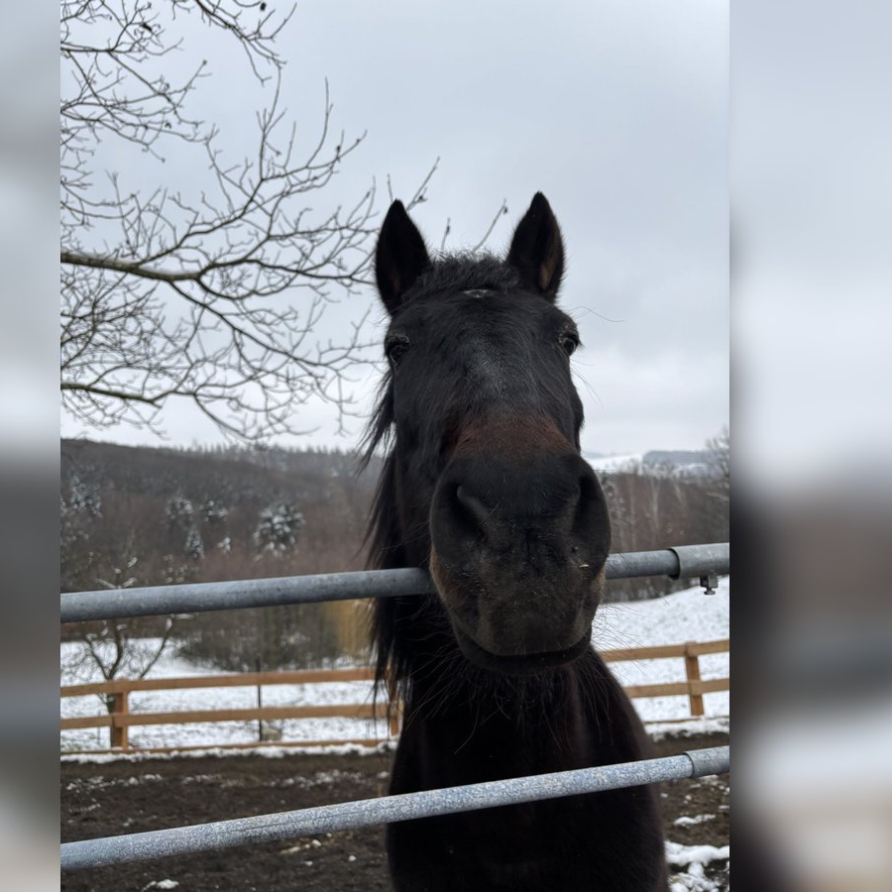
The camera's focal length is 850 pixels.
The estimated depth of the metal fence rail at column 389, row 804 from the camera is 1147 mm.
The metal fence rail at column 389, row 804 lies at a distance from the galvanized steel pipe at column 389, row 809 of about 9 mm.
